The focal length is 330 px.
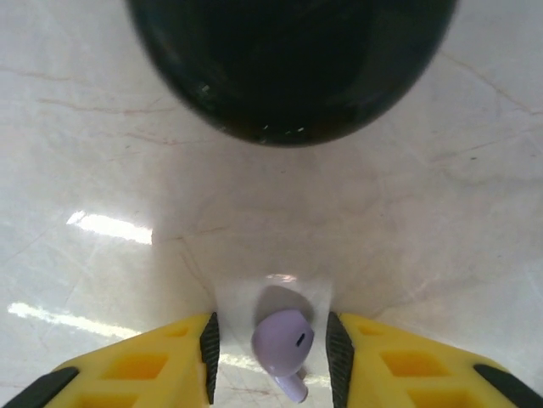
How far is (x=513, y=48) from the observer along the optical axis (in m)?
0.06

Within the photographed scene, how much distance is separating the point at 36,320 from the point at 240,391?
0.06m

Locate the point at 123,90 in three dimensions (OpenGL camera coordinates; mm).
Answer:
(-30, 24, -68)

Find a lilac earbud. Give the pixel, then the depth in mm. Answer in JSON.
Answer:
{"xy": [285, 341], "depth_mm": 83}

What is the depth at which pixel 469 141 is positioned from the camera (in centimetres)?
7.0

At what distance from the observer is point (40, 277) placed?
88 mm

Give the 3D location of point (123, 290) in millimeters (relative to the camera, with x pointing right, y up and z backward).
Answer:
(-39, -23, -89)

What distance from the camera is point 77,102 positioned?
0.07 meters

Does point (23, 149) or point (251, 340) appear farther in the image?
point (251, 340)

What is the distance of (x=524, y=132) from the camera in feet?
0.23

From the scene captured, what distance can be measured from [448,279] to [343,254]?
0.093ft

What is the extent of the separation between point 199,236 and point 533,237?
0.08m

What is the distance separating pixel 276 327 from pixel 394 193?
1.73 inches

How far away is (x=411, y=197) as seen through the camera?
0.08m

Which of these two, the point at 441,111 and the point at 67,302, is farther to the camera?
the point at 67,302

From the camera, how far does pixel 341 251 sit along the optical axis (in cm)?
8.2

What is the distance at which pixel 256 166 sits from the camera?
7.4cm
